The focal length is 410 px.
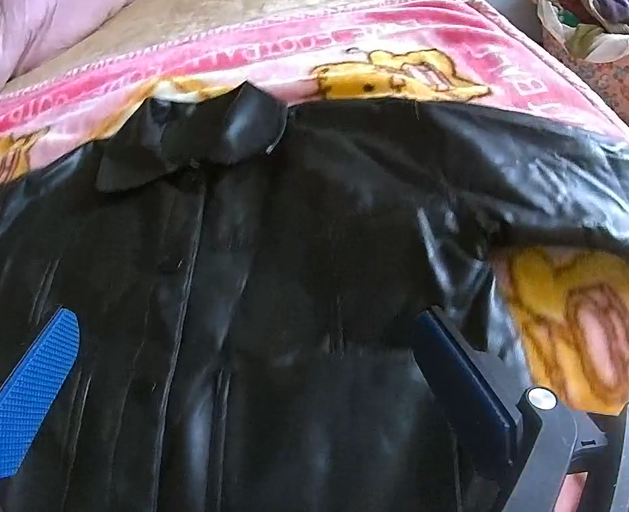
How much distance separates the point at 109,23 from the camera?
0.893m

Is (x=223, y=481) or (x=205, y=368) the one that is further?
(x=205, y=368)

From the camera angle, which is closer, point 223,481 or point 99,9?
point 223,481

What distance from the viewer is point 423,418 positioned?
210 mm

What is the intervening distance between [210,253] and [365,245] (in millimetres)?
120

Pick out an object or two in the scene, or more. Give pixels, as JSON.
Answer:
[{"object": "floral basket", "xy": [612, 50]}]

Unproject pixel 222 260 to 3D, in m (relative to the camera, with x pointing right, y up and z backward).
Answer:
(-0.070, -0.004, -0.314)

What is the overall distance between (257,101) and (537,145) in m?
0.278

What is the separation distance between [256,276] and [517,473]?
0.253m

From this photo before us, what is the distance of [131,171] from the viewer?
36.6cm

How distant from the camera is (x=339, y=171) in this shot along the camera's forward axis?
33.6 cm

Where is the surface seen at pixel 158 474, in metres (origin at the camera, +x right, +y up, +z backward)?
(-0.083, -0.130, -0.204)

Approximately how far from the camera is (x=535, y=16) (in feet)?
3.916

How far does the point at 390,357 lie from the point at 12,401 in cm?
20.2

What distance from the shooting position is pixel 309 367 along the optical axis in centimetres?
24.4

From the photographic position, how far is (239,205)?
347mm

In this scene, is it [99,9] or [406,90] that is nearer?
[406,90]

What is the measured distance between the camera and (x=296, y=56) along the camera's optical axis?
53.7 cm
